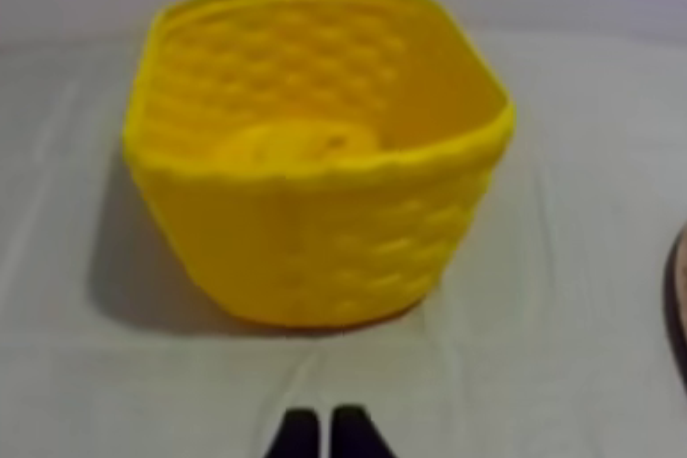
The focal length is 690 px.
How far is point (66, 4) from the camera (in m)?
0.646
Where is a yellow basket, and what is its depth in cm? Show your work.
Pixel: (322, 233)
Opposite edges: (123, 154), (503, 154)
Apparent span = 503 − 123 = 380 px
Real span ≈ 17.6 cm
Distance = focal length × real span / apparent span = 690 × 17.6 / 380 = 32.0 cm
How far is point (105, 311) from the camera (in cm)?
39.0
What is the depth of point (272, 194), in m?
0.284
